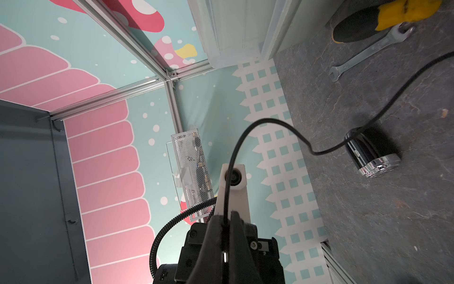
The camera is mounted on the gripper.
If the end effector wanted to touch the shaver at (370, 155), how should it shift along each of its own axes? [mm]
207 mm right, 34 mm down, 129 mm forward
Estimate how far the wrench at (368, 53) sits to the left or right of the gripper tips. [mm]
197 mm right
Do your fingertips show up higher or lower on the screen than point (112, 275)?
higher
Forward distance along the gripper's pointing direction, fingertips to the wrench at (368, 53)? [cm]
18.1 cm
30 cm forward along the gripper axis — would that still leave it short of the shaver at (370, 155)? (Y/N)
N
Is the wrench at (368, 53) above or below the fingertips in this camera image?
above
